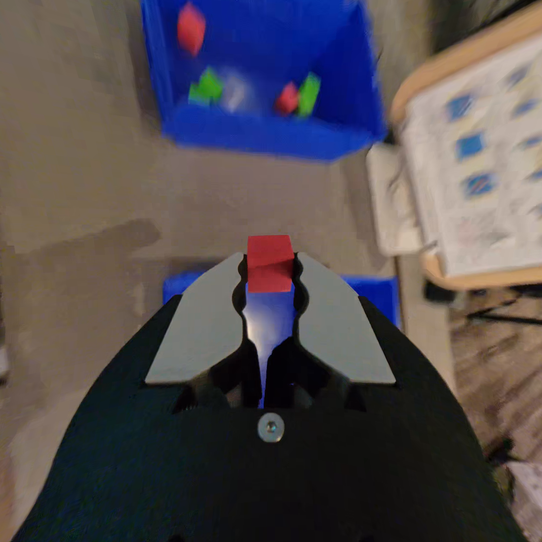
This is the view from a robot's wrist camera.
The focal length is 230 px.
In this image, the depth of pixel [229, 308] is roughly 9 centimeters.
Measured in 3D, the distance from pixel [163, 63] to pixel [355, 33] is 30 centimeters.
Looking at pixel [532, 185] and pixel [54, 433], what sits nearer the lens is pixel [54, 433].
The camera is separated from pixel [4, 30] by 23 centimeters.
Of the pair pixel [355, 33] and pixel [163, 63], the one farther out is pixel [355, 33].
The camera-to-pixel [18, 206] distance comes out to 22 centimeters.
